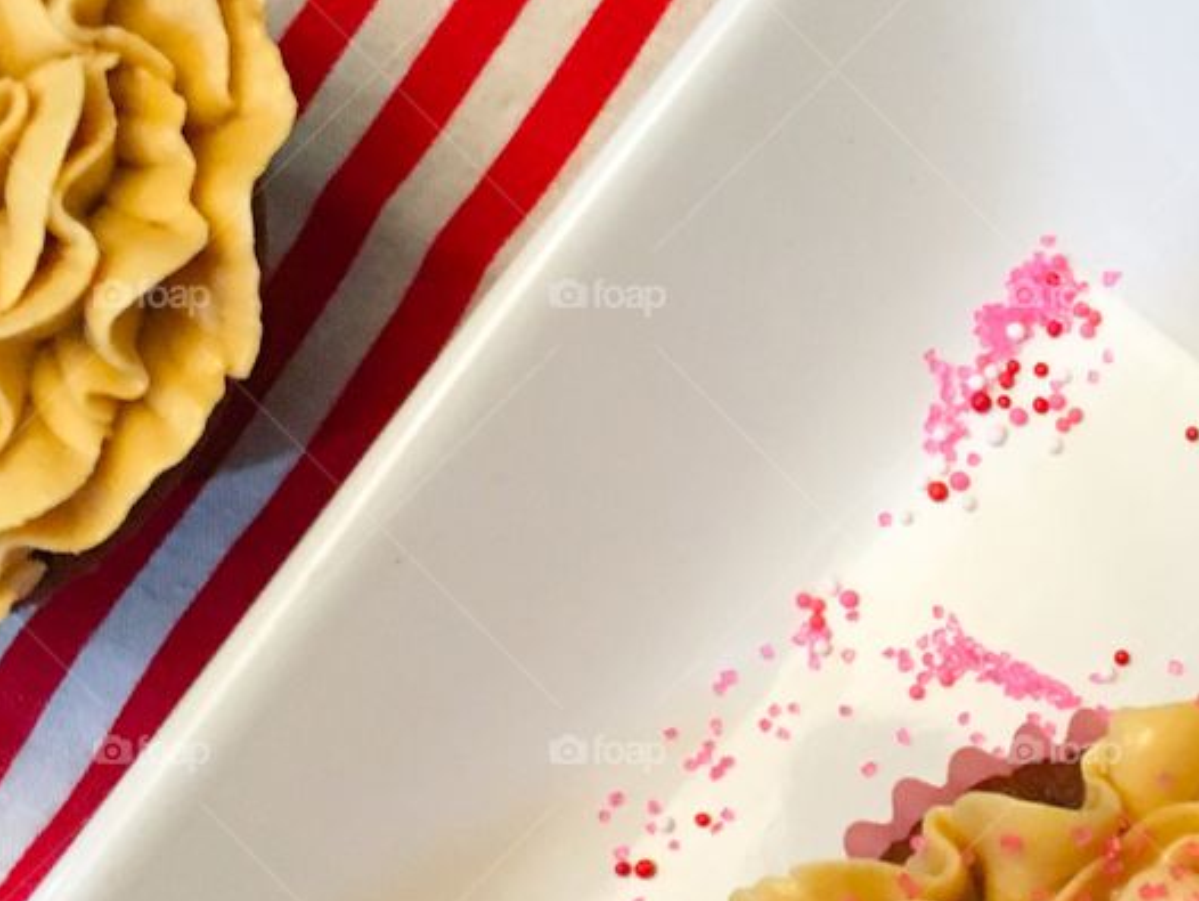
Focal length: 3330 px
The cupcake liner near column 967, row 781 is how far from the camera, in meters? 0.268
